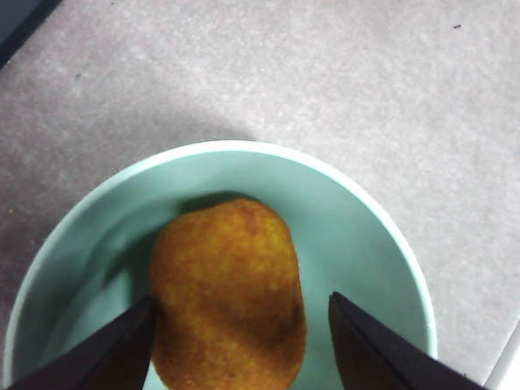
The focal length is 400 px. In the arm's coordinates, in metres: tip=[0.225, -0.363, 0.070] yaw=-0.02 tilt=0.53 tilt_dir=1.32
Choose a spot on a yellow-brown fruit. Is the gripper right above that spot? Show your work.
Yellow-brown fruit: at (226, 301)
Spot straight below the gripper: (247, 305)
Offset right in the image ~ -0.007 m
Offset up in the image ~ 0.002 m
Image right, in the arm's axes = (cos(yaw), sin(yaw)) = (cos(-0.02), sin(-0.02)) = (1.000, -0.020)
Image up, in the arm's axes = (-sin(yaw), cos(yaw)) = (0.020, 1.000)
Move = offset right * image right + offset up * image up = -0.007 * (1.000, -0.020) + 0.002 * (0.020, 1.000) = (-0.007, 0.002) m
Target = tip + move = (0.225, -0.363) + (-0.007, 0.002) = (0.218, -0.361) m
Distance to move = sqrt((-0.007)**2 + 0.002**2) = 0.007 m
Lined up (within 0.02 m)? 0.007 < 0.02, so yes
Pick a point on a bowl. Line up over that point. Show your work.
Bowl: at (378, 253)
Spot straight below the gripper: (247, 305)
Offset right in the image ~ 0.044 m
Offset up in the image ~ 0.017 m
Image right, in the arm's axes = (cos(yaw), sin(yaw)) = (cos(-0.02), sin(-0.02)) = (1.000, -0.020)
Image up, in the arm's axes = (-sin(yaw), cos(yaw)) = (0.020, 1.000)
Move = offset right * image right + offset up * image up = 0.044 * (1.000, -0.020) + 0.017 * (0.020, 1.000) = (0.044, 0.016) m
Target = tip + move = (0.225, -0.363) + (0.044, 0.016) = (0.269, -0.347) m
Distance to move = sqrt(0.044**2 + 0.016**2) = 0.047 m
Lined up before the move (within 0.02 m)? 0.047 >= 0.02, so no
